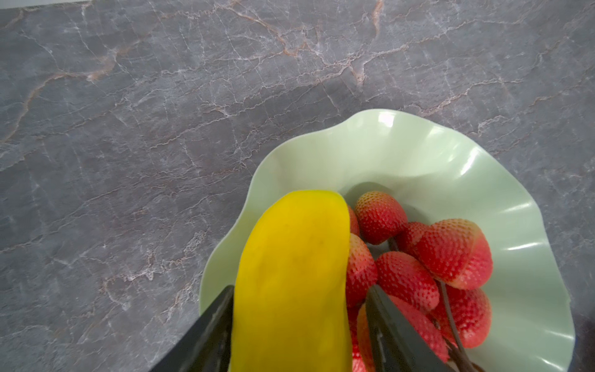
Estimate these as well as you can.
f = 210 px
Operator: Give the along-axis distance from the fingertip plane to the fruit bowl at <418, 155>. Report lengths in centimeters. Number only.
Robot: 8.4
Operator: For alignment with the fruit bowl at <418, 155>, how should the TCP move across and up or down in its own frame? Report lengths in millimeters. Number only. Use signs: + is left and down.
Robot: -89, -34
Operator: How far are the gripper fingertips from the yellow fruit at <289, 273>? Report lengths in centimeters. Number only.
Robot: 2.0
